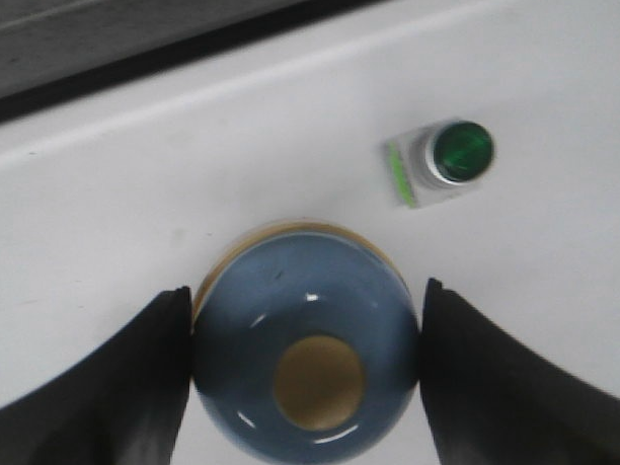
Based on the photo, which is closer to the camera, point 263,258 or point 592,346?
point 263,258

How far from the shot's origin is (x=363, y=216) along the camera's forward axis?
0.27 meters

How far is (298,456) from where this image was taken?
11.3 centimetres

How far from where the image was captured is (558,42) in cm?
28.0

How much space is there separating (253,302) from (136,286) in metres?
0.17

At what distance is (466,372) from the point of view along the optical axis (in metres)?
0.10

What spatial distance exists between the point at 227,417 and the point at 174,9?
0.15 metres

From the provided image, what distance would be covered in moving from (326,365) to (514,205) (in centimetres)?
20.6

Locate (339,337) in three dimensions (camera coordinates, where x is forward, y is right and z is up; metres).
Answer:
(0.109, 0.006, -0.023)

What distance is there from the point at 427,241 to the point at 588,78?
0.429 feet

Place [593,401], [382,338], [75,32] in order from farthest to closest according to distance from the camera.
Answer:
[75,32] → [382,338] → [593,401]

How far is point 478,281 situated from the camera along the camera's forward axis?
27.5 centimetres

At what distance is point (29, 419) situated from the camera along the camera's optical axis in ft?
0.23

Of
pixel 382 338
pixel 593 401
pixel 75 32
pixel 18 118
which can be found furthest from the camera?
pixel 18 118

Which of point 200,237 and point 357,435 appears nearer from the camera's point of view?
point 357,435

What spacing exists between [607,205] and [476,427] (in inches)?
9.31

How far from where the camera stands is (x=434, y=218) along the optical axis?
27.5cm

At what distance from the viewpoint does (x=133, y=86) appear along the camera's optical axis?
0.870 feet

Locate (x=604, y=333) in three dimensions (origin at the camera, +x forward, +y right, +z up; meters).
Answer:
(0.278, 0.161, -0.055)

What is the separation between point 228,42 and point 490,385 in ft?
0.78

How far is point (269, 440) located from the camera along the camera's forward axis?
111 mm

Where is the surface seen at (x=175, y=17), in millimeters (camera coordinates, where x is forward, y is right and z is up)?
(199, -55, 87)
